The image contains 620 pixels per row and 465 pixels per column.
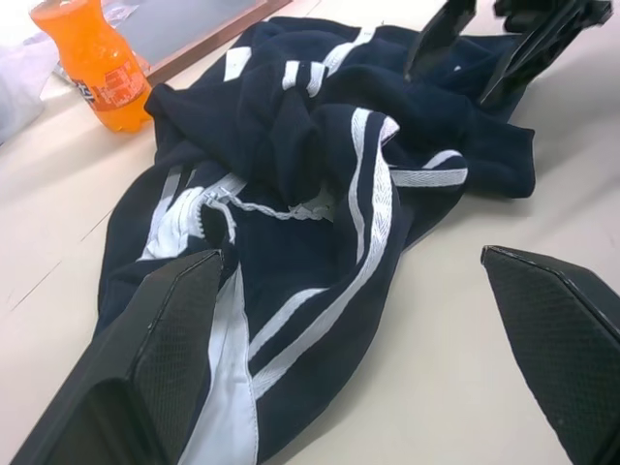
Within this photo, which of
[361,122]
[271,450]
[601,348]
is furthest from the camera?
[361,122]

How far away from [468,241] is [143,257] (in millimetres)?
208

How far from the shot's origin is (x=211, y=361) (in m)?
0.191

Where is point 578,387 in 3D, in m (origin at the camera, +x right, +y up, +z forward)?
(0.048, -0.028, 0.067)

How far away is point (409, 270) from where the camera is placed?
0.748 feet

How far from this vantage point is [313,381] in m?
0.182

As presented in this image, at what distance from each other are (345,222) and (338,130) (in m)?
0.062

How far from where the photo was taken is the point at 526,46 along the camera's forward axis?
236 millimetres

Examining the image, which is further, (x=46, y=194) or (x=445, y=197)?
(x=46, y=194)

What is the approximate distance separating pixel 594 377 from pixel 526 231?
0.187 m

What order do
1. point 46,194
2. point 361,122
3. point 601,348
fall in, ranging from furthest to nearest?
1. point 46,194
2. point 361,122
3. point 601,348

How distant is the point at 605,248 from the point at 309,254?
169mm

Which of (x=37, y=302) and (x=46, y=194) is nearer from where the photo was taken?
(x=37, y=302)

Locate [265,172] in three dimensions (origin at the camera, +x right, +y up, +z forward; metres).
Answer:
(-0.031, 0.042, 0.268)

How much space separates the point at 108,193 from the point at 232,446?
0.253 metres

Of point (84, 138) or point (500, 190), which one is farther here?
point (84, 138)

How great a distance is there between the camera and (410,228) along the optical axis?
0.236 m

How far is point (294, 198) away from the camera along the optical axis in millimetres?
261

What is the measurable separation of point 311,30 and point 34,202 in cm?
30.8

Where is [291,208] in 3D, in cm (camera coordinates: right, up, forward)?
(-1.3, 1.7, 26.1)

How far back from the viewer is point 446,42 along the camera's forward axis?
27.4cm

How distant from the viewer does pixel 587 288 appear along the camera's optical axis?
0.069 metres

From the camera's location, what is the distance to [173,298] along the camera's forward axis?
0.232ft
